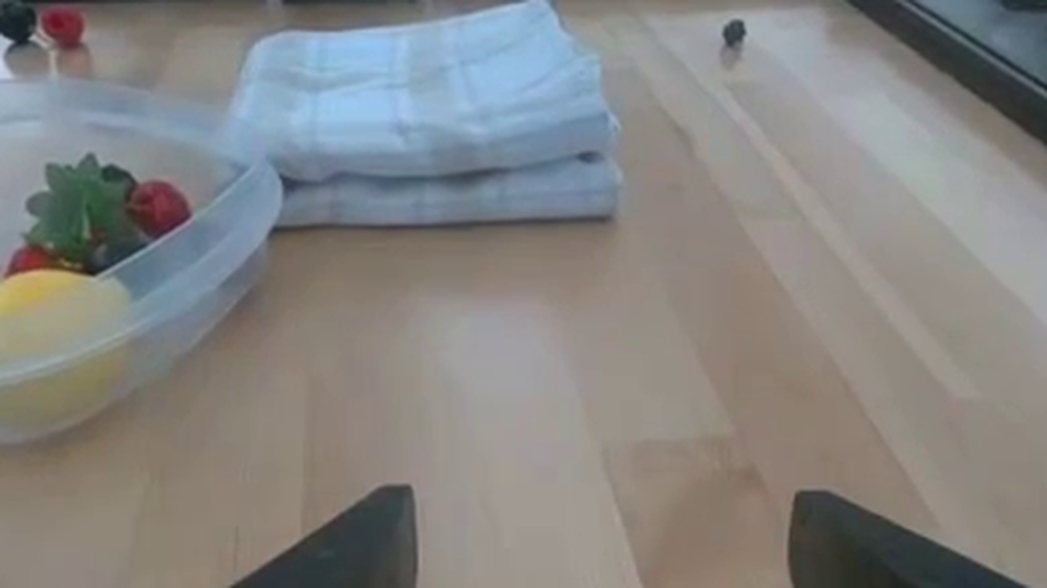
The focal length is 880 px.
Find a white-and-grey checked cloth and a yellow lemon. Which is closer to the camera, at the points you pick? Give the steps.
White-and-grey checked cloth: pixel (465, 95), depth ≈ 37.9 cm
Yellow lemon: pixel (41, 310), depth ≈ 24.7 cm
Compare the depths: 24.7 < 37.9
Closer: yellow lemon
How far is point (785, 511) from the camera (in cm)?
25.9
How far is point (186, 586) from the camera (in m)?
0.23
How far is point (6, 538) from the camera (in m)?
0.25
